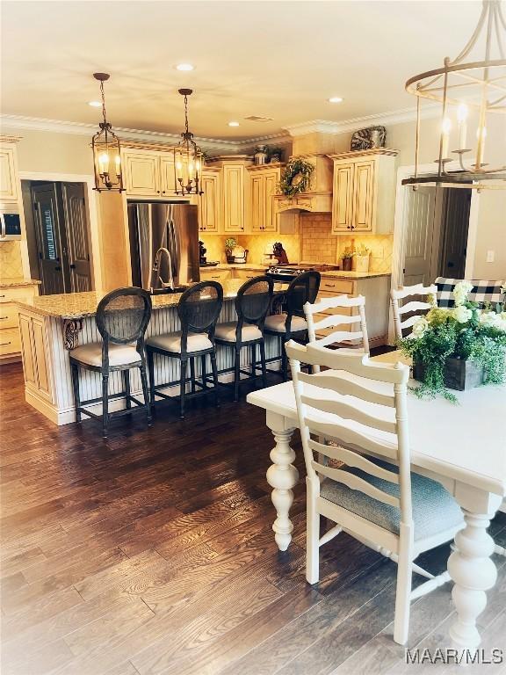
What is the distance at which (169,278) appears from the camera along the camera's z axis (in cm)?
679

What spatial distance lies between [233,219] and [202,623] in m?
6.37

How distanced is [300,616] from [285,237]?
6.11m

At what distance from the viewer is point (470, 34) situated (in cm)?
343

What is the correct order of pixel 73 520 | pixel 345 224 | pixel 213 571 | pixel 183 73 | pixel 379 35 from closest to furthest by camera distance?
pixel 213 571, pixel 73 520, pixel 379 35, pixel 183 73, pixel 345 224

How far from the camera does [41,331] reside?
3891 millimetres

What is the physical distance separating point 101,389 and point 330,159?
4281 mm

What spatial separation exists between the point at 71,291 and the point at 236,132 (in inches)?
126

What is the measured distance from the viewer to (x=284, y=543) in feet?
7.74

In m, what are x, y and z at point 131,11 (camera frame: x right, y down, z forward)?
(-0.72, -1.91, 3.02)

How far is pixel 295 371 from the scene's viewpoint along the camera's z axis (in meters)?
1.87

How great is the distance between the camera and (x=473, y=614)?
1739mm

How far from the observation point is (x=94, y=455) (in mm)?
3412

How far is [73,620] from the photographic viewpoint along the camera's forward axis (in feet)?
6.53

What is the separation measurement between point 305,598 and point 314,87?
430 centimetres

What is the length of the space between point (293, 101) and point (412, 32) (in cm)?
205

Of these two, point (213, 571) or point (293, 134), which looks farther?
point (293, 134)

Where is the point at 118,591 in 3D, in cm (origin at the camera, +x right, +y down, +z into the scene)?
(-56, 106, 214)

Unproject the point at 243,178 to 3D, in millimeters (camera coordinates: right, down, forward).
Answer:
(-135, -2320, 7520)

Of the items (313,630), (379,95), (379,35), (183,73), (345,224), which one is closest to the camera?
(313,630)

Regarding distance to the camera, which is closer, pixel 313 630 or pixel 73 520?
pixel 313 630

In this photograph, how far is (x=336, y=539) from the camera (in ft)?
8.16

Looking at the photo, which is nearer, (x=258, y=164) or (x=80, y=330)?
(x=80, y=330)
